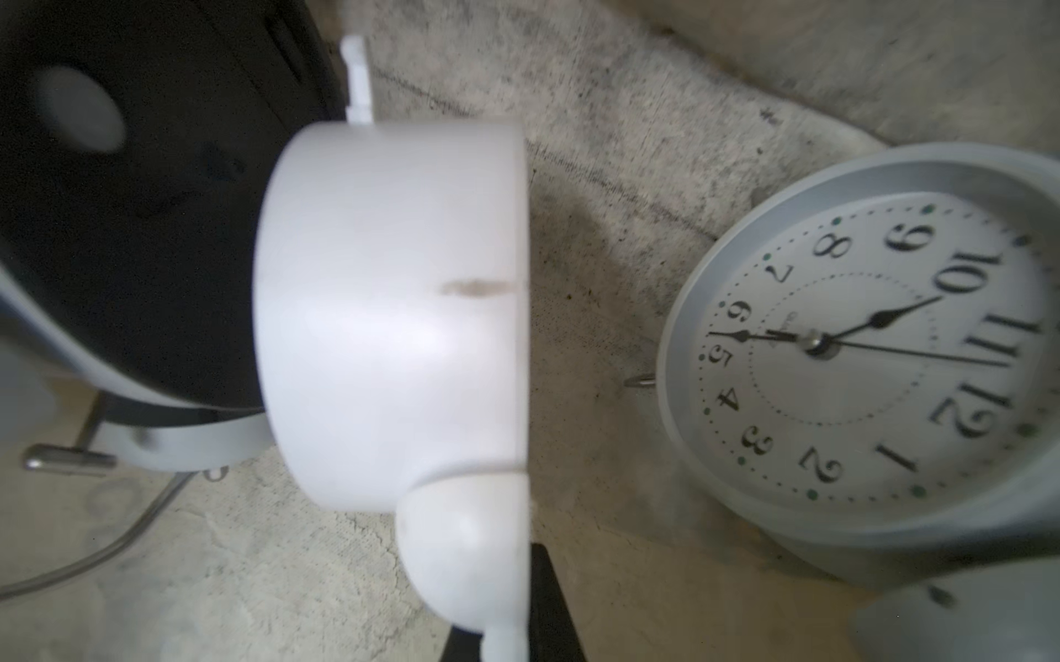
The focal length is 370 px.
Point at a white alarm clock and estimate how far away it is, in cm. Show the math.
Location: (859, 366)
Opposite edges: (858, 160), (858, 547)
Span in the image = 547 − 160 = 387 px
Physical span ≈ 9.5 cm
Distance = focal length × physical span / span in the image = 370 × 9.5 / 387 = 9.1 cm
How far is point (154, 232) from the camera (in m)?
0.076
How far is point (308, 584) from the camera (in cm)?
13.1
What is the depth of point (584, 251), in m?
0.170
